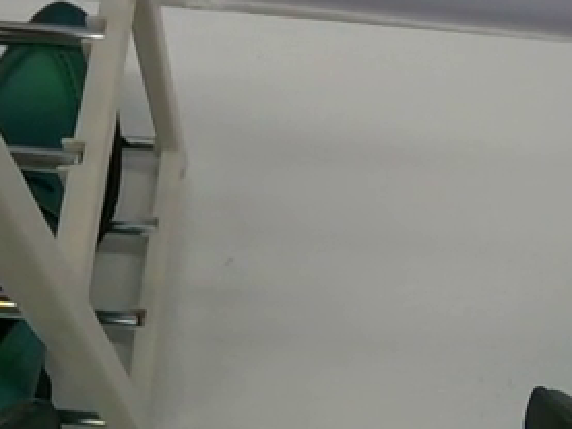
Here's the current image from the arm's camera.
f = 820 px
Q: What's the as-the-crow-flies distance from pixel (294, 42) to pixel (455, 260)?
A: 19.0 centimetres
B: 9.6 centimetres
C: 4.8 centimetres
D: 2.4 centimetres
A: A: 19.0 centimetres
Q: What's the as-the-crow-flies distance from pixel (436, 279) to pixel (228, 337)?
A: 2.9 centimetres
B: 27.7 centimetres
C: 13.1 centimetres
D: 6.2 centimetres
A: C: 13.1 centimetres
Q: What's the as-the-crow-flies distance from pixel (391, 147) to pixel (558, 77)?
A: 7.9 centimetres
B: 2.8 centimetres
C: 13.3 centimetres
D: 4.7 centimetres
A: C: 13.3 centimetres
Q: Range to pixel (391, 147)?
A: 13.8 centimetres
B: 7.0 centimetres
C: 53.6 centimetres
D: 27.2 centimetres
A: C: 53.6 centimetres
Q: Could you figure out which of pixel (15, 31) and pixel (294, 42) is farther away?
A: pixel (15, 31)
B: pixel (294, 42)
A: B: pixel (294, 42)
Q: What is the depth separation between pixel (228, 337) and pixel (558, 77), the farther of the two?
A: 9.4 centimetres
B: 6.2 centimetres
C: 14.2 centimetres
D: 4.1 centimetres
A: A: 9.4 centimetres
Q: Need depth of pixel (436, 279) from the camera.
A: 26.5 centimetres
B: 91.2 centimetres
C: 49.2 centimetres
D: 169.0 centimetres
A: C: 49.2 centimetres
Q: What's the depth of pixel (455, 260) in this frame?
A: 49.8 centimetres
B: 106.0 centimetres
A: A: 49.8 centimetres
